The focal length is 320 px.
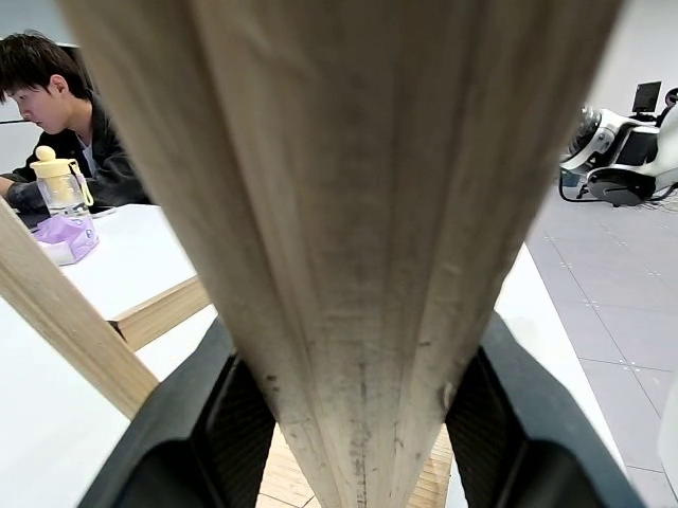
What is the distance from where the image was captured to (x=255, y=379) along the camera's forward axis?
0.066 m

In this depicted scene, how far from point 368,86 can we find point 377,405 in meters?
0.056

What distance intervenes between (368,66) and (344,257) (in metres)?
0.023

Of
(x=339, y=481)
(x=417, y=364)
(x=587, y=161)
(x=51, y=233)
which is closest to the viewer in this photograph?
(x=417, y=364)

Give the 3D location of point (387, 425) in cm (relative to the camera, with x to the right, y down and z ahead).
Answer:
(0.8, 3.3, 7.0)

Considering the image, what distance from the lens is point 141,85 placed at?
0.036 metres

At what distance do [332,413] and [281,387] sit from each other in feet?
0.040

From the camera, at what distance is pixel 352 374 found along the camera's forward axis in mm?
60

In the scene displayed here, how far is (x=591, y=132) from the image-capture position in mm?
348

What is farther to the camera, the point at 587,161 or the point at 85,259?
the point at 85,259

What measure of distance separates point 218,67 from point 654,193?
0.451 meters

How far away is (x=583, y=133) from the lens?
35.3 centimetres

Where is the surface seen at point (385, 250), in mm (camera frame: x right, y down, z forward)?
(5, -4, 46)

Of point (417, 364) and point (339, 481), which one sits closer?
point (417, 364)

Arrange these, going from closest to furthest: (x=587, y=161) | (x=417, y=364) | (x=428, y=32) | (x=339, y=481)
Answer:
1. (x=428, y=32)
2. (x=417, y=364)
3. (x=339, y=481)
4. (x=587, y=161)

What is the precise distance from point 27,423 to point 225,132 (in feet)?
1.425

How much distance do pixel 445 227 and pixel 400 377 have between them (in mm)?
31

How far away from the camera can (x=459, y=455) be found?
70 mm

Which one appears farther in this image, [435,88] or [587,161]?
[587,161]

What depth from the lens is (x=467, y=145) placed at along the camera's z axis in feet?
0.124

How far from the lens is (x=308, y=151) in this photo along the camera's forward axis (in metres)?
0.038

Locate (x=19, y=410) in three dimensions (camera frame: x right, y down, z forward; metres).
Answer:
(-0.336, 0.138, 0.322)

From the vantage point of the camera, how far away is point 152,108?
0.037m
